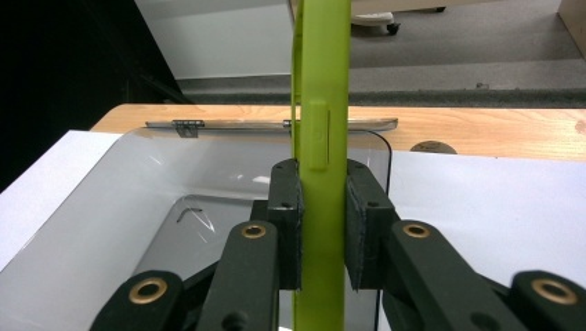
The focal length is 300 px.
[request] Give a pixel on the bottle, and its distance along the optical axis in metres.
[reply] I can't see the bottle here.
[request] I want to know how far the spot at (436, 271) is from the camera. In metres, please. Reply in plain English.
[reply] Its depth is about 0.058m.
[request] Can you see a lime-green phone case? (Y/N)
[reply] Y
